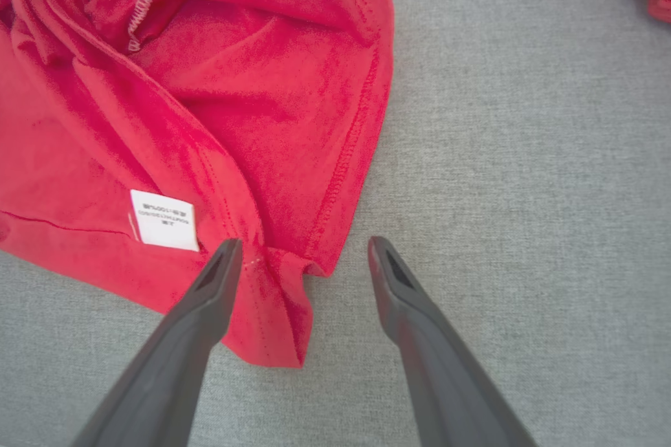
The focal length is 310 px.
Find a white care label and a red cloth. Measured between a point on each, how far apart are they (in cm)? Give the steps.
White care label: pixel (164, 213), depth ~ 13.2 cm
Red cloth: pixel (224, 119), depth ~ 16.7 cm
Offset across the image ~ 5.5 cm
Depth offset = 16.7 - 13.2 = 3.5 cm
Straight-line distance = sqrt(offset across the image**2 + depth offset**2) = sqrt(5.5**2 + 3.5**2) = 6.5 cm
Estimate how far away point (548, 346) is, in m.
0.132
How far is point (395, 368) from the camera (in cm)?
13.9
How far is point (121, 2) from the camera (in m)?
0.167
